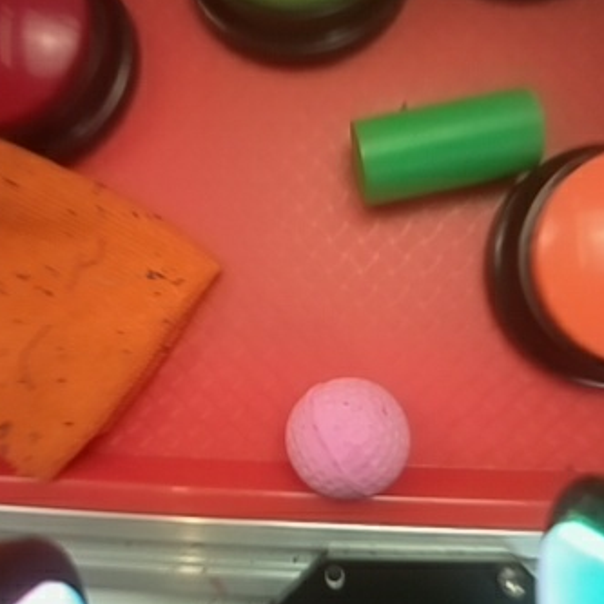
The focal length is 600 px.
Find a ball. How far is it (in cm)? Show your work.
Pixel: (345, 436)
Endpoints: (285, 438), (410, 438)
Size in pixels = 410 − 285 = 125 px
Real size ≈ 3.9 cm
Distance from the camera = focal length × real size ÷ size in pixels = 600 × 3.9 ÷ 125 = 18.7 cm
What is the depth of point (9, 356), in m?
0.199
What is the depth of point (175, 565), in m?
0.212
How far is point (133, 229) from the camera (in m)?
0.209
